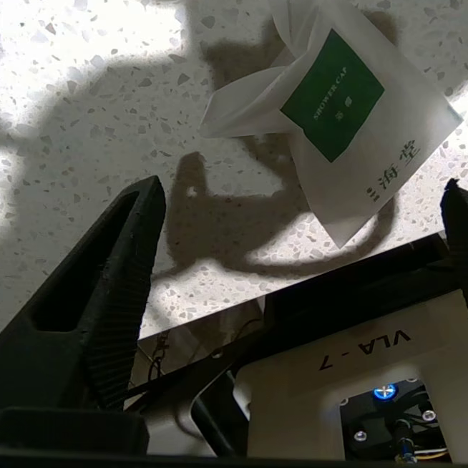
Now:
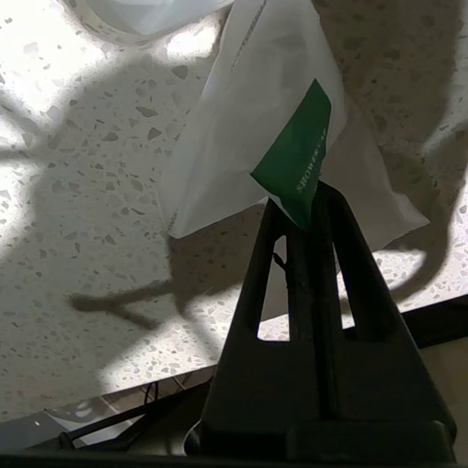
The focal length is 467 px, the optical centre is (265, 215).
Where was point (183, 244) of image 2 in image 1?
[203, 185]
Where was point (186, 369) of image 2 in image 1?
[202, 313]
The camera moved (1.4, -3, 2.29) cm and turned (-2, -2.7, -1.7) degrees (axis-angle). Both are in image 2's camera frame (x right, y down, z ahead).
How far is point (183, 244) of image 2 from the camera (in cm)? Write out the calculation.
In image 1: (203, 185)
Lens distortion: small
Without the rotation = (203, 185) rotated by (2, 2.7, 1.7) degrees = (226, 167)
Disparity in y = 167 - 244 = -77 px
Pixels from centre = 167 - 215 = -48 px
Depth = (focal length * move down - pixels from centre * move ahead) / disparity = (467 * (-3) - (-48) * 2.29) / (-77) = (-1401 - (-109.92)) / (-77) = -1291.08 / (-77) = 16.8 cm
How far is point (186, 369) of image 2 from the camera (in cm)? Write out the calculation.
In image 1: (202, 313)
Lens distortion: small
Without the rotation = (202, 313) rotated by (2, 2.7, 1.7) degrees = (222, 294)
Disparity in y = 294 - 369 = -75 px
Pixels from centre = 294 - 215 = 79 px
Depth = (focal length * move down - pixels from centre * move ahead) / disparity = (467 * (-3) - 79 * 2.29) / (-75) = (-1401 - 180.91) / (-75) = -1581.91 / (-75) = 21.1 cm
